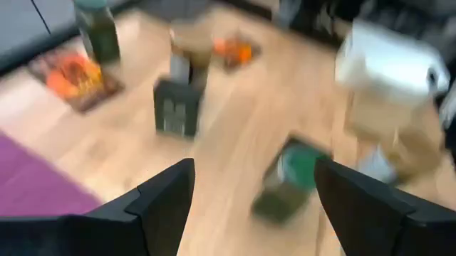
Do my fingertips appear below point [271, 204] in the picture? no
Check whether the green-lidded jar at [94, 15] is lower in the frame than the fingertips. no
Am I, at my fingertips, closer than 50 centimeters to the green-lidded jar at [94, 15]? yes
